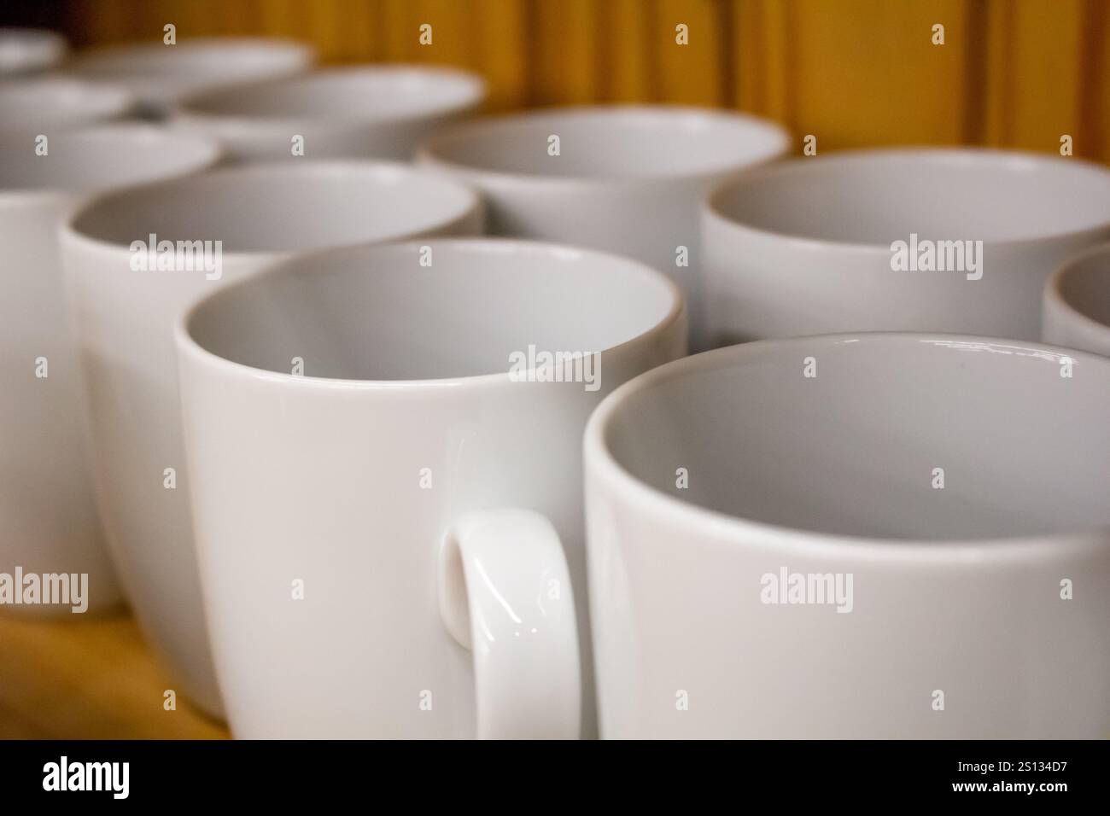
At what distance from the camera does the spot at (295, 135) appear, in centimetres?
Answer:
Depth: 52.0 cm.
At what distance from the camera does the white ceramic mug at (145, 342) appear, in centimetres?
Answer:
Depth: 40.6 cm.
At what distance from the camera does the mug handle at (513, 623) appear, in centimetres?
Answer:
Depth: 31.5 cm.
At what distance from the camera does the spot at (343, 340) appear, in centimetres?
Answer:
Depth: 41.5 cm.
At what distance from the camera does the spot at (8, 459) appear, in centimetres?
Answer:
Depth: 46.3 cm.
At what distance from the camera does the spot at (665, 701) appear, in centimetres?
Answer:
Depth: 30.5 cm.
